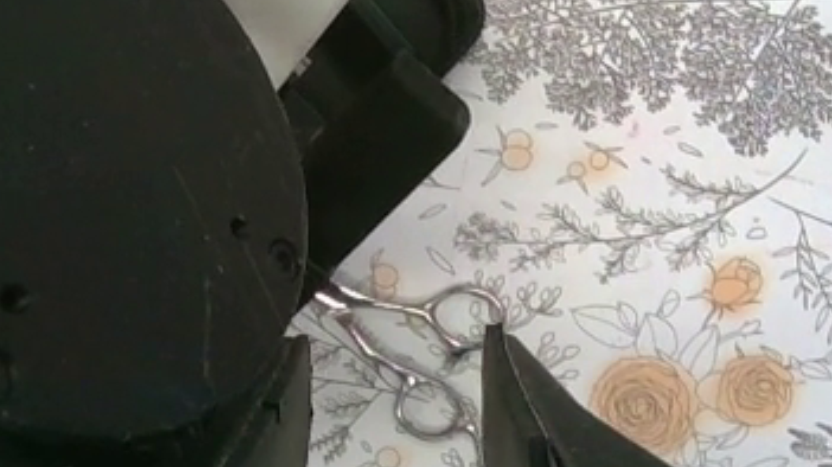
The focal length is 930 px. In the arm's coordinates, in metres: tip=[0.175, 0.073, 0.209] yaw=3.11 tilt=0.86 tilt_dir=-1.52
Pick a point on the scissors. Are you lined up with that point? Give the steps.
Scissors: at (406, 382)
Where the gripper would land if lowered straight down: (454, 279)
Gap right in the image ≈ -0.018 m
Gap up in the image ≈ -0.039 m
Image right, in the arm's axes = (cos(yaw), sin(yaw)) = (cos(3.11), sin(3.11)) = (-1.000, 0.032)
Image up, in the arm's axes = (-sin(yaw), cos(yaw)) = (-0.032, -1.000)
Move = gap right * image right + gap up * image up = -0.018 * (-1.000, 0.032) + (-0.039) * (-0.032, -1.000) = (0.019, 0.038) m
Target = tip + move = (0.175, 0.073) + (0.019, 0.038) = (0.194, 0.111) m
Distance to move = sqrt(0.019^2 + 0.038^2) = 0.042 m
Lined up (within 0.02 m)? 0.042 >= 0.02, so no
